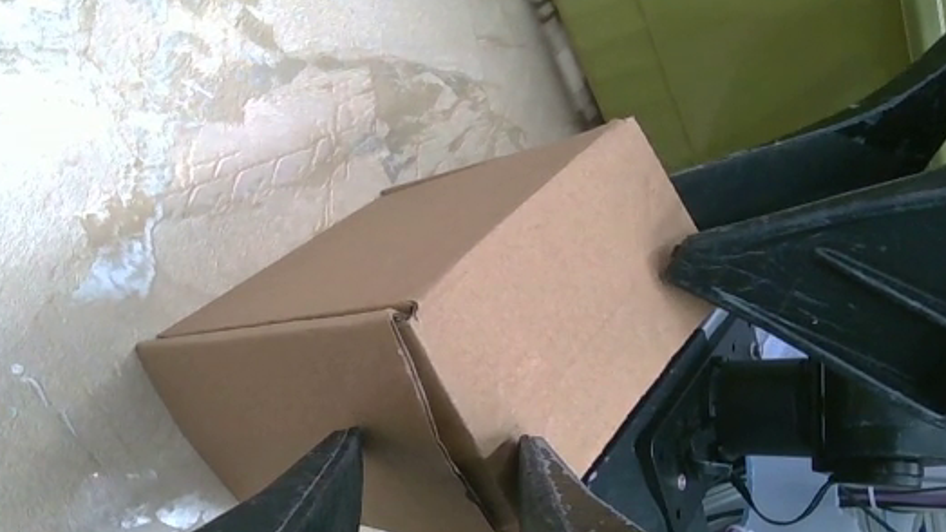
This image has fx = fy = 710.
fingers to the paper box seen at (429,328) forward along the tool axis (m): 0.008
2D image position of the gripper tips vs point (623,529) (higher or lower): higher
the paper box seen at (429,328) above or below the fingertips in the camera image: above
